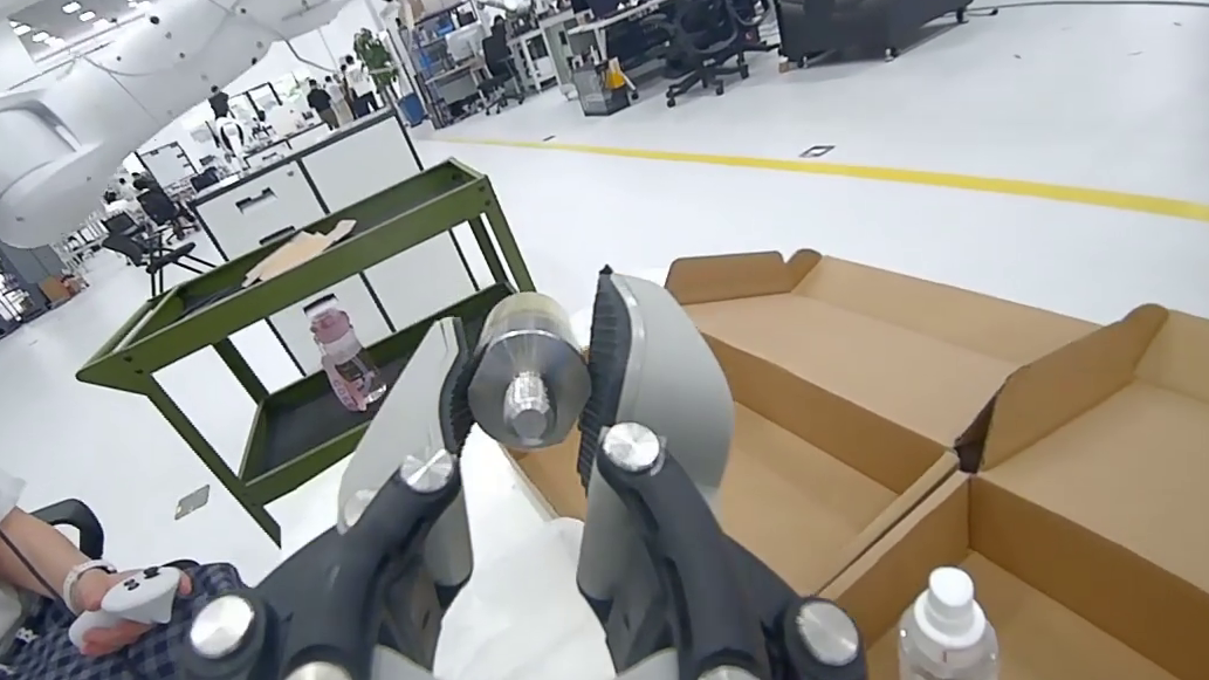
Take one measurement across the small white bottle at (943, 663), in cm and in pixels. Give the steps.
Real size ≈ 3.9 cm
Endpoints: (899, 663), (998, 663)
Apparent size = 998 - 899 = 99 px
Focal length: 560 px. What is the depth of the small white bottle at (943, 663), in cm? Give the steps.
Depth = focal length · real size / apparent size = 560 · 3.9 / 99 = 22.1 cm
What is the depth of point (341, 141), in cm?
183.9
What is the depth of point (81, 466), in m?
2.481
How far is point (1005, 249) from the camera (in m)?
1.464
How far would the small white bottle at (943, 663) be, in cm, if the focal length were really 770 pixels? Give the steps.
Depth = focal length · real size / apparent size = 770 · 3.9 / 99 = 30.3 cm
